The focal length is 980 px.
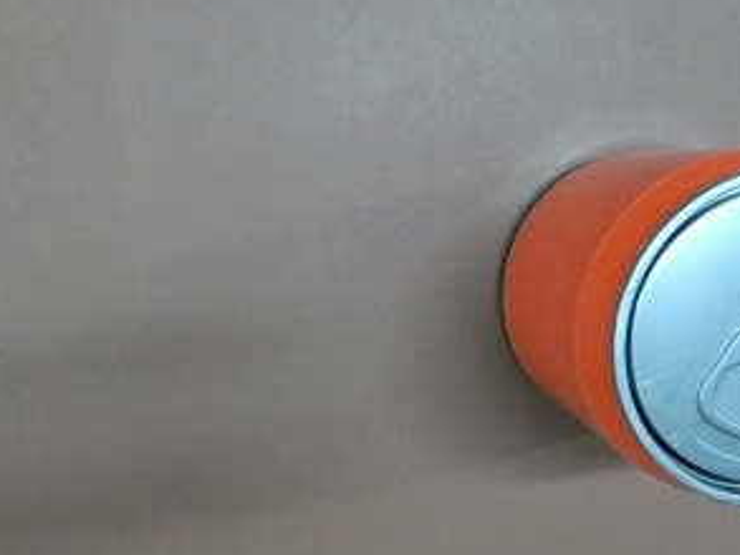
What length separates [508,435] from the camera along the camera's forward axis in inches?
26.62

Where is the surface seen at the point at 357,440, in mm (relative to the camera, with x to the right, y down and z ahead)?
(-9, 113, 668)

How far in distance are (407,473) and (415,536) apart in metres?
0.05

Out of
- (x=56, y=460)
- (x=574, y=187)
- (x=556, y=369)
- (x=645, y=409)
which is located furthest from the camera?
(x=56, y=460)

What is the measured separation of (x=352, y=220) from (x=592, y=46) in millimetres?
189

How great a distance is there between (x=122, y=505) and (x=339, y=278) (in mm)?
219

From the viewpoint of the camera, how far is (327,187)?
0.65 m

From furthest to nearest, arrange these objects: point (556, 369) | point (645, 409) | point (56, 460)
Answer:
1. point (56, 460)
2. point (556, 369)
3. point (645, 409)

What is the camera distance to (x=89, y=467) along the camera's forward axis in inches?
25.84

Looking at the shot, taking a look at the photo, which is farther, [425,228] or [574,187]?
[425,228]

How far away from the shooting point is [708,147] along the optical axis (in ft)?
2.17

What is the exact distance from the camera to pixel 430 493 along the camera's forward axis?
677 mm

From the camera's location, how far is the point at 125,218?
2.094ft

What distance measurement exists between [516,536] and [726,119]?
314 mm

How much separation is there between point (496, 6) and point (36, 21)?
29.0 cm

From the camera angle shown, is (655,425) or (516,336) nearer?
(655,425)

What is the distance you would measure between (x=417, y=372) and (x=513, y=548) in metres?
0.15

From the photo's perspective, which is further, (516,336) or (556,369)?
(516,336)

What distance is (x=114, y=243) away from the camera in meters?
0.64

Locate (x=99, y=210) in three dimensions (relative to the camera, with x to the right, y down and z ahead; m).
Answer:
(-0.177, -0.043, 0.636)

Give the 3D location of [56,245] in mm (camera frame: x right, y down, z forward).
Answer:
(-206, -20, 637)

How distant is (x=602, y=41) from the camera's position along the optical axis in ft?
2.13

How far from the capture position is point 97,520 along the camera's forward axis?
26.03 inches
